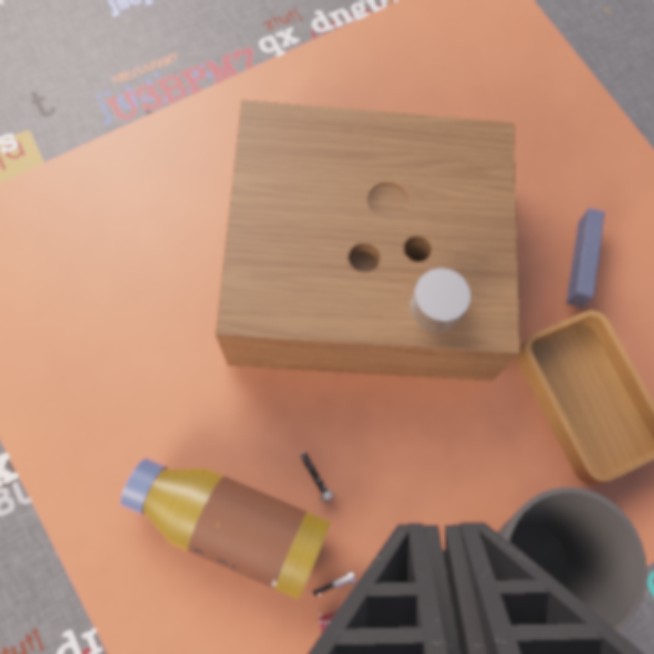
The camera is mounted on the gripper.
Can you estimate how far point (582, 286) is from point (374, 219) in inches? 6
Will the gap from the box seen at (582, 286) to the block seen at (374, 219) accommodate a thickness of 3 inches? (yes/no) No
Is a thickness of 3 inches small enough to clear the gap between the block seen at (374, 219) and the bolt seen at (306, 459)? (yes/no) No
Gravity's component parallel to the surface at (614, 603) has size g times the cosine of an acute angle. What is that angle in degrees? 8
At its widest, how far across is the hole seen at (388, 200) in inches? 1
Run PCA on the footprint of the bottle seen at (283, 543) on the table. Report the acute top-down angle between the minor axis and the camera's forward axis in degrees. 24
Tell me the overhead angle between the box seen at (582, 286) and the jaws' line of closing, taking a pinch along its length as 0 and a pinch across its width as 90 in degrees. 76
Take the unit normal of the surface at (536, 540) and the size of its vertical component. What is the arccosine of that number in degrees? 0
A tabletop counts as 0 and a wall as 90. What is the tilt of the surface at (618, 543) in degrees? 82
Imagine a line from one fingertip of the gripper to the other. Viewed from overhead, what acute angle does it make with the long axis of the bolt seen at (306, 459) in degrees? 60
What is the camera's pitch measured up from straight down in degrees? 18
